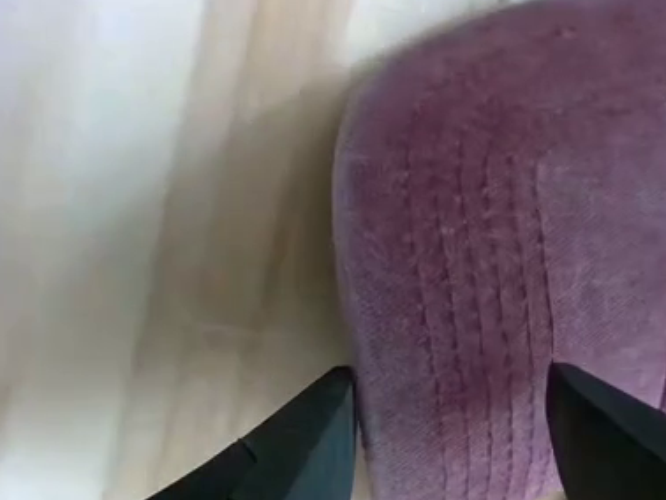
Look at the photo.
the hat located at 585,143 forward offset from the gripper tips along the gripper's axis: 3.9 centimetres
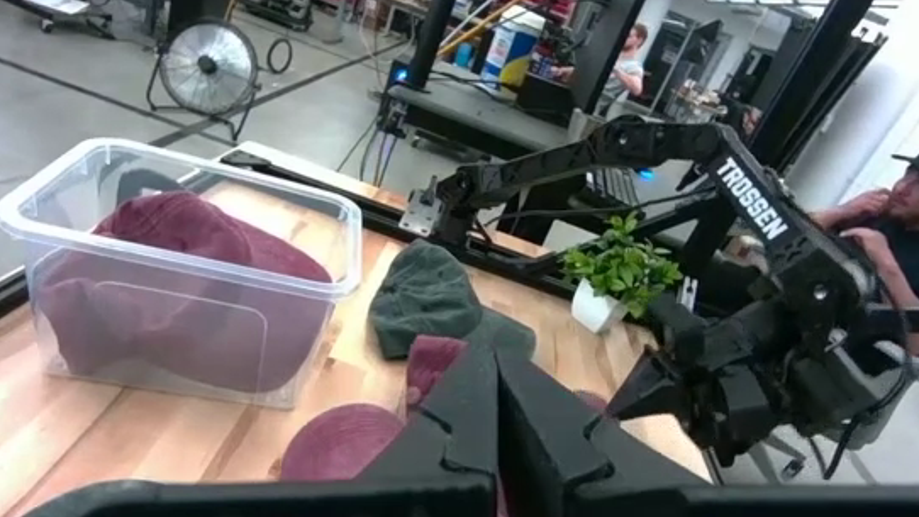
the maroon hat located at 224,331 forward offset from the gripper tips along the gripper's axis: 29.1 centimetres
